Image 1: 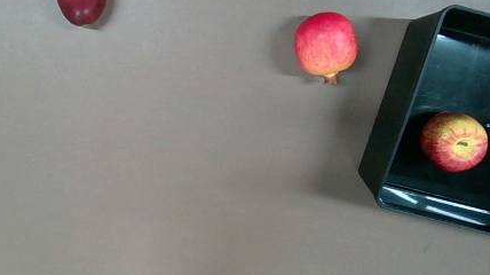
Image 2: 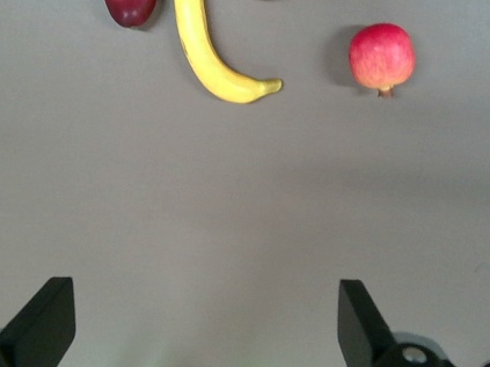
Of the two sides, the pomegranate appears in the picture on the right.
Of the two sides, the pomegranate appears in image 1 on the right.
